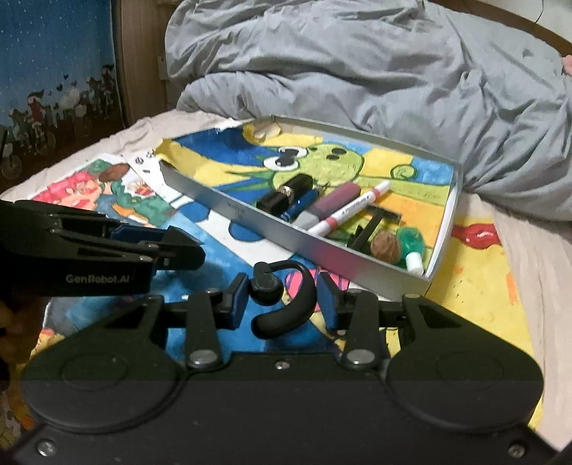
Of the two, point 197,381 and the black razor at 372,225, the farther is the black razor at 372,225.
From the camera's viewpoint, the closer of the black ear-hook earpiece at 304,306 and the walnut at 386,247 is the black ear-hook earpiece.
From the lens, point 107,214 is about 291 millimetres away.
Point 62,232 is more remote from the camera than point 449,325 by 52 millimetres.
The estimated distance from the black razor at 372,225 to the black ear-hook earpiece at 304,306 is 130 millimetres.
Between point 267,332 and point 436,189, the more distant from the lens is point 436,189.
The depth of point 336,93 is 413 millimetres.
